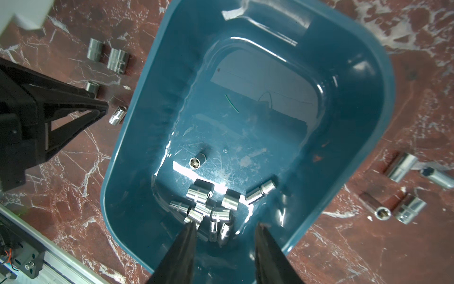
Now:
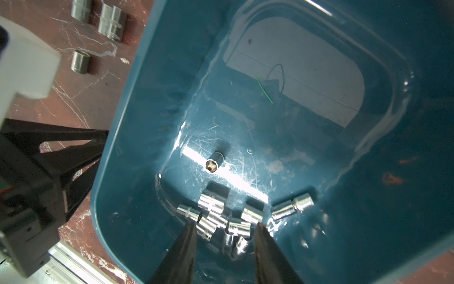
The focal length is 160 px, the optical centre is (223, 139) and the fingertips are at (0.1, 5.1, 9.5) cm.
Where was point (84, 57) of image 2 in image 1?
[95, 86]
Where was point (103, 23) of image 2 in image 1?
[111, 61]
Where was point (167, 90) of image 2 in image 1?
[160, 106]
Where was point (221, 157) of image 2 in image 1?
[204, 157]
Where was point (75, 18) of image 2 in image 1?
[89, 58]
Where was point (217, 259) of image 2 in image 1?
[207, 248]
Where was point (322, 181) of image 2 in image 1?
[281, 170]
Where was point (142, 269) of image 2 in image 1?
[146, 255]
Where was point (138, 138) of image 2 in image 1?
[138, 143]
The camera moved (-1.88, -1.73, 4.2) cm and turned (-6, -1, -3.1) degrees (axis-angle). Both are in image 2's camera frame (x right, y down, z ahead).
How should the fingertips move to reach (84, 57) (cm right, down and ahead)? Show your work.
Same point in image 1: (95, 86)
Lens distortion: small
Without the rotation = (95, 86) rotated by (6, 1, 3.1) degrees = (98, 60)
Disparity in x = 98 - 84 = 14 px
Pixels from centre = 98 - 223 = -125 px
Depth = (focal length * move right - pixels from centre * move ahead) / disparity = (160 * (-1.88) - (-125) * 4.2) / 14 = (-300.8 - (-525)) / 14 = 224.2 / 14 = 16.0 cm
Right of the camera ~ -14.0 cm
Down from the camera ~ -7.7 cm
Offset = (right, down, depth) - fingertips = (-14.0, -7.7, 16.0) - (0.1, 5.1, 9.5) = (-14.1, -12.8, 6.5) cm
Would closing now pinch that exact spot? no
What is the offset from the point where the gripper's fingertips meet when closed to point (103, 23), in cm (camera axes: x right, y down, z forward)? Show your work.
Same point in image 1: (111, 61)
Lens distortion: small
Without the rotation = (111, 61) rotated by (6, 1, 3.1) degrees = (113, 34)
Disparity in y = 34 - 23 = 11 px
Pixels from centre = 34 - 139 = -105 px
Depth = (focal length * move down - pixels from centre * move ahead) / disparity = (160 * (-1.73) - (-105) * 4.2) / 11 = (-276.8 - (-441)) / 11 = 164.2 / 11 = 14.9 cm
Right of the camera ~ -11.2 cm
Down from the camera ~ -10.1 cm
Offset = (right, down, depth) - fingertips = (-11.2, -10.1, 14.9) - (0.1, 5.1, 9.5) = (-11.3, -15.2, 5.4) cm
Would closing now pinch that exact spot? no
